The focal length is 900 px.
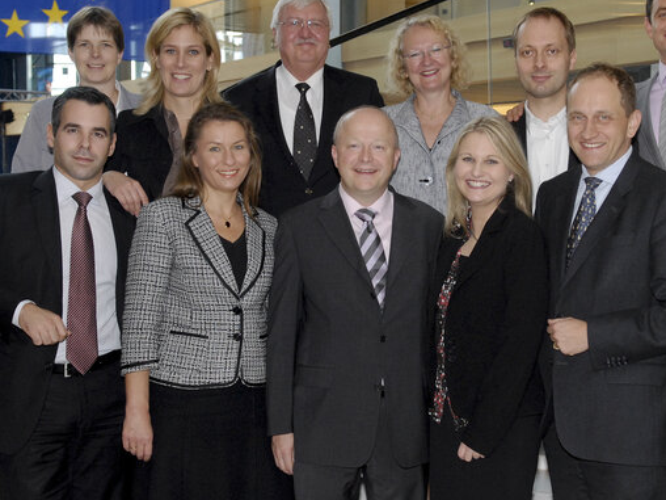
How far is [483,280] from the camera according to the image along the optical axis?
2.58 m

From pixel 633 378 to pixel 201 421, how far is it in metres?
1.30

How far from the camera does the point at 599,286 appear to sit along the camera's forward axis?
8.04 ft

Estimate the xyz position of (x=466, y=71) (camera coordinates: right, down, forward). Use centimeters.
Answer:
(54, -73, 365)

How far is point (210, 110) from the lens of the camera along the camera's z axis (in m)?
2.96

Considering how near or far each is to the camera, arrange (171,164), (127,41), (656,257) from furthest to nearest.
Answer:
(127,41), (171,164), (656,257)

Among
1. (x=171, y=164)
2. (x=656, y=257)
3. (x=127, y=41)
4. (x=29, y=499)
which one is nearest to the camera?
(x=656, y=257)

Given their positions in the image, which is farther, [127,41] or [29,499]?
[127,41]

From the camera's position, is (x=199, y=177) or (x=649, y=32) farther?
(x=649, y=32)

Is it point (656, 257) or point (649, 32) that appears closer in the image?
point (656, 257)

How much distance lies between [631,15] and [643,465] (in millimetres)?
4865

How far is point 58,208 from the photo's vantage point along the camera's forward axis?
2935 millimetres

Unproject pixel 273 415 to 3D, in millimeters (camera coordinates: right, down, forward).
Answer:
(-181, 505, 2757)

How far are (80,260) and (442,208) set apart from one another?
1.33 m

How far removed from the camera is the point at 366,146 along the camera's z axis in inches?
109

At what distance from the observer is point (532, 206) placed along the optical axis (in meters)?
2.94

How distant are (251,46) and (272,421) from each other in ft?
31.1

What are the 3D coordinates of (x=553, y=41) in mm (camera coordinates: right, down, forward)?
(839, -793, 3369)

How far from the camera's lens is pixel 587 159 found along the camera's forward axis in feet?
8.36

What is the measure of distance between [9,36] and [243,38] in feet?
21.8

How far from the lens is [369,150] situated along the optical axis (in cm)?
278

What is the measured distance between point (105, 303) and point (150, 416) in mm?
400

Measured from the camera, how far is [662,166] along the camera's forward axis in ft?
11.1
